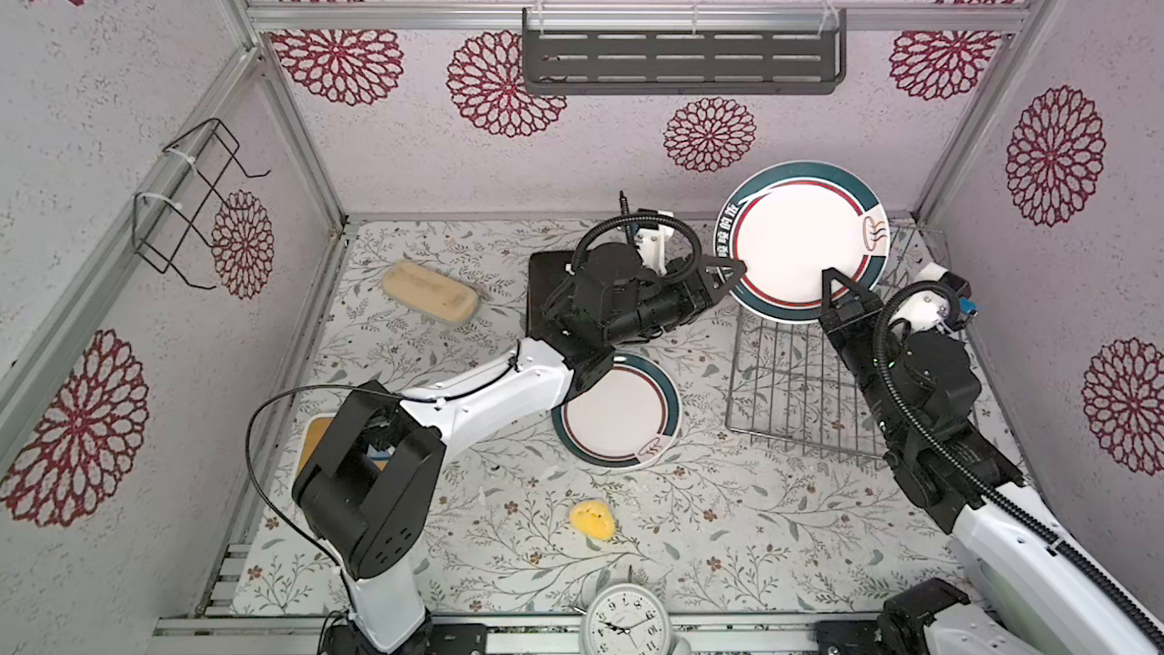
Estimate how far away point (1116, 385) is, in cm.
83.0
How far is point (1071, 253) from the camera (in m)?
0.907
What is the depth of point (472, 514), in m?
0.873
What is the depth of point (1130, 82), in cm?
80.0
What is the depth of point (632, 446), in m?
0.921
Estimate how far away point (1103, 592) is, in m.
0.460
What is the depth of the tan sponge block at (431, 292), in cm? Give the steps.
Edge pixels: (381, 275), (481, 308)
Real size ≈ 18.8 cm
Size in the image = √((481 − 381)² + (308 − 275)²) = 105 px
Focal length ≈ 620 px
Distance from the camera = focal length × real size / size in the image = 620 × 18.8 / 105 = 111.0 cm
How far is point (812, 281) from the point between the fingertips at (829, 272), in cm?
2.6
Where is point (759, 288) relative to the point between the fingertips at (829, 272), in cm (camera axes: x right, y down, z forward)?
-8.0, 1.9, 1.4
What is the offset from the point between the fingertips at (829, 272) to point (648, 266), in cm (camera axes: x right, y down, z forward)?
-21.5, -0.7, 1.0
